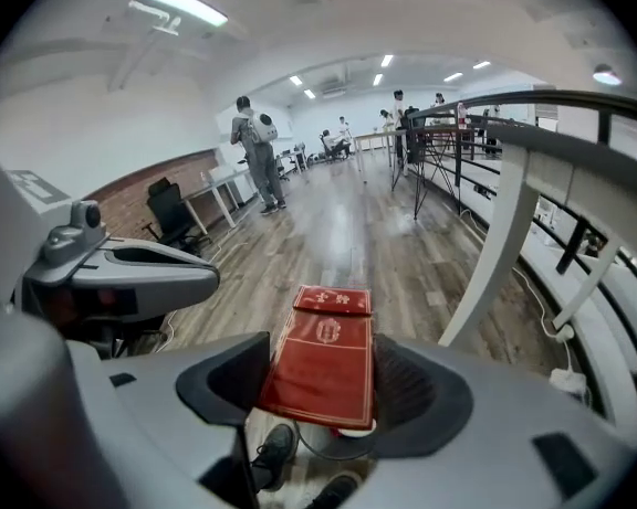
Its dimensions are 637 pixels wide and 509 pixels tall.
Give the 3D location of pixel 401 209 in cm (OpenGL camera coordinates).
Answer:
(83.5, 45.5, -153.5)

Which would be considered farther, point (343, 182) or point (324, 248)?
point (343, 182)

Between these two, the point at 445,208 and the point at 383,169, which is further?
the point at 383,169

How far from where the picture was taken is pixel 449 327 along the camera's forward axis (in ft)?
1.293

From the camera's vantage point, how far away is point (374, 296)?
2.771 feet

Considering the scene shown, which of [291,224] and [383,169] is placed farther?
[383,169]

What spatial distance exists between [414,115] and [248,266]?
3.122 m

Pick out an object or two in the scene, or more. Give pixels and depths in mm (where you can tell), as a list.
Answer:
- shoe (272, 448)
- red box (324, 357): 80 mm

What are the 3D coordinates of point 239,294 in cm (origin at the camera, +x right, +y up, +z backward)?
(-57.5, -28.9, -112.9)

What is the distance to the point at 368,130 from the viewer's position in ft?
16.358

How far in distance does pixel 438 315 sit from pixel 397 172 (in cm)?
278.2

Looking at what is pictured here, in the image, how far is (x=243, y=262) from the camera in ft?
4.876

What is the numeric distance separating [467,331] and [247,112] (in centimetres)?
286.1

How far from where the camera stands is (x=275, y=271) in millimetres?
1250

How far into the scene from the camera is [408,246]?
1.076 meters

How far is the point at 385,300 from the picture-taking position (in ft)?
2.638

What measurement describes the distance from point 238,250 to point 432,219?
76.49 inches

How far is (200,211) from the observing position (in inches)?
99.97
